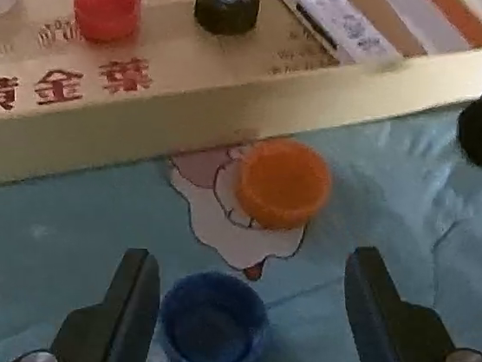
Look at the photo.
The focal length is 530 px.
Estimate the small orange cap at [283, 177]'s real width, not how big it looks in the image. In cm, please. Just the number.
3.1
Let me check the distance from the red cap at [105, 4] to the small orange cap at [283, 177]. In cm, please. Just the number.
11.1
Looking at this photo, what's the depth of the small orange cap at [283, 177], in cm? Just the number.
17.9
